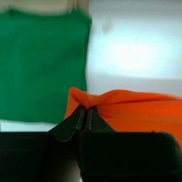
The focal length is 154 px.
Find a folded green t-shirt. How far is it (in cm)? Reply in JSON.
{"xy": [30, 65], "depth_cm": 31.1}
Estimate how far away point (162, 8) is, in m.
0.328
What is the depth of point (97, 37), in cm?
34.7
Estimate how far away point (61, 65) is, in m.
0.314
